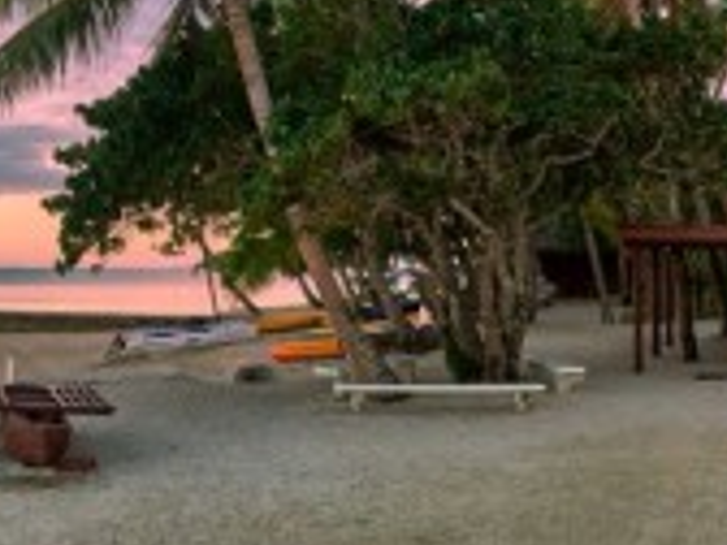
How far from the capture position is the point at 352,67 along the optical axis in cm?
1394

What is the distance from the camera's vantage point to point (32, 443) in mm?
10688

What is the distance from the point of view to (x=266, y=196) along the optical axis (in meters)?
13.6

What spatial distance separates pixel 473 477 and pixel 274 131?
489cm

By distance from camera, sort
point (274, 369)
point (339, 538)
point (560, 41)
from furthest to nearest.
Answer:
point (274, 369)
point (560, 41)
point (339, 538)

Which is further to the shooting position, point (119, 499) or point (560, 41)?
point (560, 41)

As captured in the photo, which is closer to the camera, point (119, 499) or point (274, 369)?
point (119, 499)

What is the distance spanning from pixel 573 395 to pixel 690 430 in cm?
290

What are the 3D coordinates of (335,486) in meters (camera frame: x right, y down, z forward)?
(-0.13, 1.38, 9.86)

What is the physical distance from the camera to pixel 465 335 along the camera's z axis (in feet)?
50.9

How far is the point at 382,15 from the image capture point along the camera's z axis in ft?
51.6

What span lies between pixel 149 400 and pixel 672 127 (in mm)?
5913

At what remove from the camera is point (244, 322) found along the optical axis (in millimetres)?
31262

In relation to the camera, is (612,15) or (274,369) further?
(274,369)

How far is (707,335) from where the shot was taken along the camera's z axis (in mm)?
23811

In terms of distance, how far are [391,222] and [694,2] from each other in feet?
22.0

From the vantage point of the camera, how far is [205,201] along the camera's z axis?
17.0 m

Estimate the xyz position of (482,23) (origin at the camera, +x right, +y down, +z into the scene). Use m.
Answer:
(1.17, -2.35, 13.94)

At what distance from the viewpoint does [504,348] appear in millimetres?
15083

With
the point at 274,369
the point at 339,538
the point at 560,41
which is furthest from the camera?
the point at 274,369

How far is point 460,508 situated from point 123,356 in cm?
1749

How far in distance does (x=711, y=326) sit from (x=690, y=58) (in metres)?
12.9

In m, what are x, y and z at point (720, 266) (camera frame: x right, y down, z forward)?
(5.49, -0.11, 22.12)
